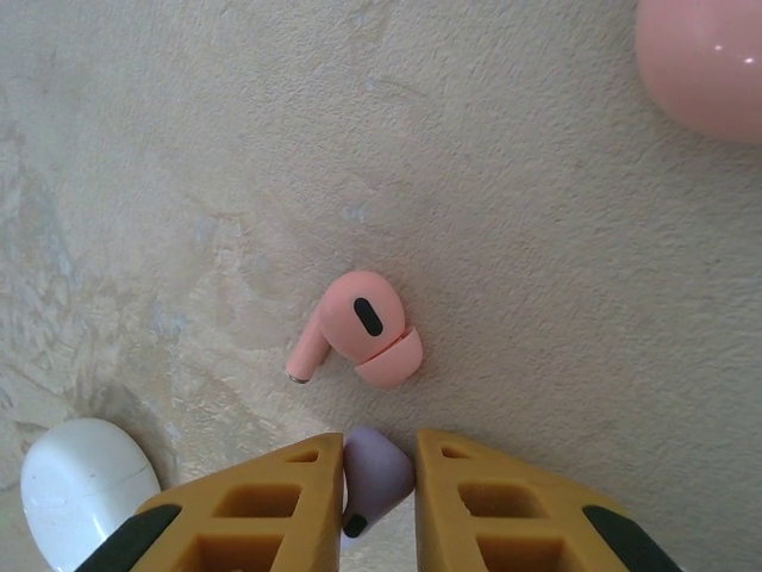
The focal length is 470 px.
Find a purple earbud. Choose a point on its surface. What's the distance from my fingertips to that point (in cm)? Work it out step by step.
Where the fingertips would meet: at (381, 452), depth ≈ 9.4 cm
Purple earbud: at (378, 468), depth ≈ 8.8 cm
Ahead = object depth - fingertip depth = 8.8 - 9.4 = -0.6 cm
Right of the fingertips ≈ -0.1 cm
Down from the fingertips ≈ 0.1 cm
Straight-line distance = √(ahead² + right² + down²) = √((-0.6)² + (-0.1)² + 0.1²) = 0.6 cm
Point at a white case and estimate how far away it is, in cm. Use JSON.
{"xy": [83, 487], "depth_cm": 12.5}
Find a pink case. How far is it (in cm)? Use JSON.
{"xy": [710, 60], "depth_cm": 4.9}
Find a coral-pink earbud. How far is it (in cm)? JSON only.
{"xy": [363, 327], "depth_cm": 8.1}
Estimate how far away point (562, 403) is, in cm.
8.0
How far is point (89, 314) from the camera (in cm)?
14.5
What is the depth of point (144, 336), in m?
0.133
